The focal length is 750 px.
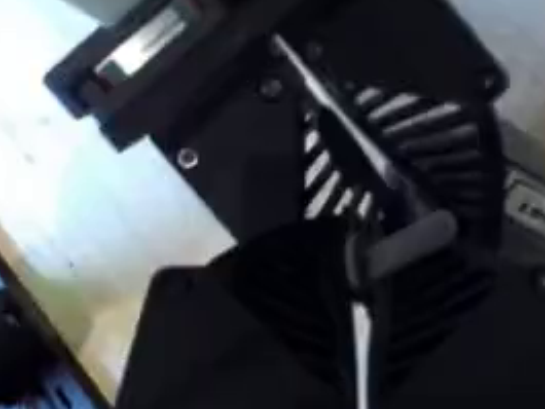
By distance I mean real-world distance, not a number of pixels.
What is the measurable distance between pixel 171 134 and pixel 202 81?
0.020 meters

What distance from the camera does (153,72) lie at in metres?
0.191

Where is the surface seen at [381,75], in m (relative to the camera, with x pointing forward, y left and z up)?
(0.201, -0.030, 0.035)

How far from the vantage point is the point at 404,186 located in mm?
215

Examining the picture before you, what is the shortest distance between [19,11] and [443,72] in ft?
1.084

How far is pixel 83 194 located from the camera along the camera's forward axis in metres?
0.437

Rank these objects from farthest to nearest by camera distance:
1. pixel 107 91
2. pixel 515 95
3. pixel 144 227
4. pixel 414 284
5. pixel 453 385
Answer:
pixel 144 227 → pixel 515 95 → pixel 107 91 → pixel 414 284 → pixel 453 385

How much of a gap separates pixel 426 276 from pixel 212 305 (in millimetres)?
42

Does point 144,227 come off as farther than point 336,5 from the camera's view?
Yes

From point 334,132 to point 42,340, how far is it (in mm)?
299

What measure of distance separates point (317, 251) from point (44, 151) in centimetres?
32.5

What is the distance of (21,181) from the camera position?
463mm

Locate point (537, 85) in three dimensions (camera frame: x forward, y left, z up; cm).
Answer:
(29.5, -10.8, 4.9)

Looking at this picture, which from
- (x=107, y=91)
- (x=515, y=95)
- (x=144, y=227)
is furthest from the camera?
(x=144, y=227)

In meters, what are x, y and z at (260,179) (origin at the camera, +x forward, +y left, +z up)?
(0.210, 0.003, 0.007)

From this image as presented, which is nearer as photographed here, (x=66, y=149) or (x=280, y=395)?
(x=280, y=395)

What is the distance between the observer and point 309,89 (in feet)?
0.673

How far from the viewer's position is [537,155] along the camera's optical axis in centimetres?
27.3

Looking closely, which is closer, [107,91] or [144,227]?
[107,91]

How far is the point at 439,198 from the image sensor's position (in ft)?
0.707

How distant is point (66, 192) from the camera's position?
1.456 feet

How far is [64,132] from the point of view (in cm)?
44.2

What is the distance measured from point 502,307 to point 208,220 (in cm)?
26.4
